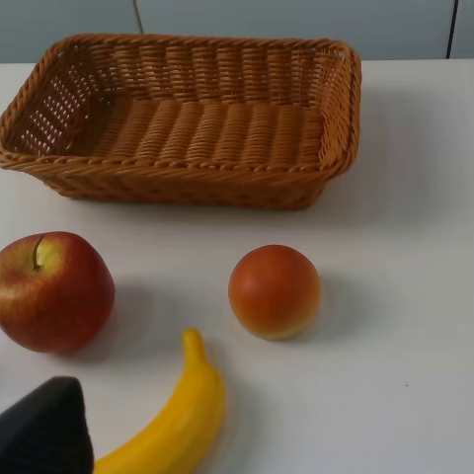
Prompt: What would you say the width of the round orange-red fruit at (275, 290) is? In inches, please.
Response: Just about 2.6 in.

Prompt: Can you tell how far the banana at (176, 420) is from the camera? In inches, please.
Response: Roughly 14.0 in.

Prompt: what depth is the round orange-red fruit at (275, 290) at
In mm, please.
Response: About 402 mm from the camera.

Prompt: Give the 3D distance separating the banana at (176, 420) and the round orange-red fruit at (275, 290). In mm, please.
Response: Around 102 mm.

